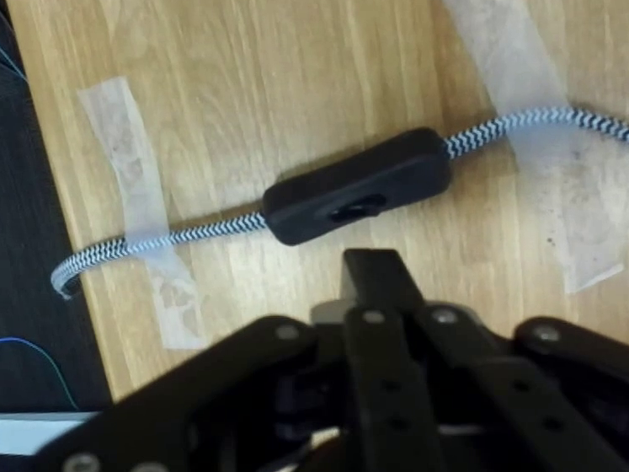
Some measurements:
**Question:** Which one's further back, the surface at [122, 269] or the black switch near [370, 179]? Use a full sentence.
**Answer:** Ranking the surface at [122, 269] and the black switch near [370, 179] by depth, the farther comes out as the surface at [122, 269].

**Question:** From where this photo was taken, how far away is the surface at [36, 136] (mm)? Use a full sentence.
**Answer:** Measured from the camera, the surface at [36, 136] is 993 millimeters away.

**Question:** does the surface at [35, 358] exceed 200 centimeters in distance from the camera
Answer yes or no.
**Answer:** no

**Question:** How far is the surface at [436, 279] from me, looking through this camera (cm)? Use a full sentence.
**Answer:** The range from the camera to the surface at [436, 279] is 21.5 centimeters.

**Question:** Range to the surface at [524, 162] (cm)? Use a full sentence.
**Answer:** From the lens, the surface at [524, 162] is about 19.7 centimeters away.

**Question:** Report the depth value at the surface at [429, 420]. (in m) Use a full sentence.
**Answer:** Measured from the camera, the surface at [429, 420] is 0.092 meters away.

